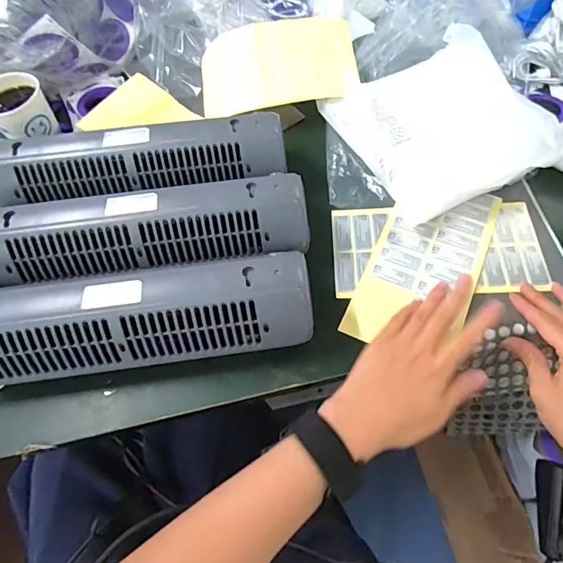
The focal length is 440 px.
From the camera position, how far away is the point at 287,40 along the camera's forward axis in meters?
0.514

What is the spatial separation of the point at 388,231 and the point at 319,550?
349 mm

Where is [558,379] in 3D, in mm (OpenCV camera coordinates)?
(231, 81, 360)

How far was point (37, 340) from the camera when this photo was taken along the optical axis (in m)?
0.374

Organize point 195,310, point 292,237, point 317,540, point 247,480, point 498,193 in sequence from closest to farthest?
point 247,480 < point 195,310 < point 292,237 < point 498,193 < point 317,540

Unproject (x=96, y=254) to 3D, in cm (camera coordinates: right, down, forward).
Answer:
(-16.8, -2.7, 41.8)

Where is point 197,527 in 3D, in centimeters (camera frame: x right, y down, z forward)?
(-5.0, 14.9, 29.6)

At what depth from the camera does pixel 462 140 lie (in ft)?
1.455

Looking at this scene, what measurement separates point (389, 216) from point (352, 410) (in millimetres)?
217

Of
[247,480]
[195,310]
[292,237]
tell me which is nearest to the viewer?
[247,480]

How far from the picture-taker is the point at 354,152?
48.8cm

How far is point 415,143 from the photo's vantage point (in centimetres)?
45.8

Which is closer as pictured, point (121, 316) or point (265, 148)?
point (121, 316)

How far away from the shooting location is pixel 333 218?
0.474m

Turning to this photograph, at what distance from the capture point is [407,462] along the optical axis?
3.360 ft

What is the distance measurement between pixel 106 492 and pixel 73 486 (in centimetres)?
3.8

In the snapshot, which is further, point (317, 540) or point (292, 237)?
point (317, 540)

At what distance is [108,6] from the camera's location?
2.002 ft

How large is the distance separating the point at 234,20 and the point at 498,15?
1.202ft

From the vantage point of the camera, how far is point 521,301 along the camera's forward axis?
39.7 centimetres

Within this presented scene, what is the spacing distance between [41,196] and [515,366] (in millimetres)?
501

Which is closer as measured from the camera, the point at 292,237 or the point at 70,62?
the point at 292,237

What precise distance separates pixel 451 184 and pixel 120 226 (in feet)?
1.072
